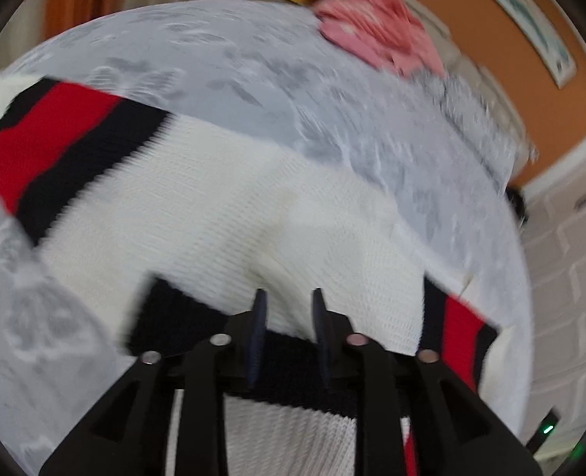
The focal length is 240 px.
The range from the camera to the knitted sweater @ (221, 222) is 0.14 meters.
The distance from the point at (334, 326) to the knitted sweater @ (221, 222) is 0.09 meters.
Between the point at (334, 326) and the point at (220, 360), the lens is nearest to the point at (220, 360).
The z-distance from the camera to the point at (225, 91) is 0.21 meters.
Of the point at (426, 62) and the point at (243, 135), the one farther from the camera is the point at (426, 62).
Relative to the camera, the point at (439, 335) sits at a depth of 0.19 meters.
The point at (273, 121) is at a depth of 0.22 meters.
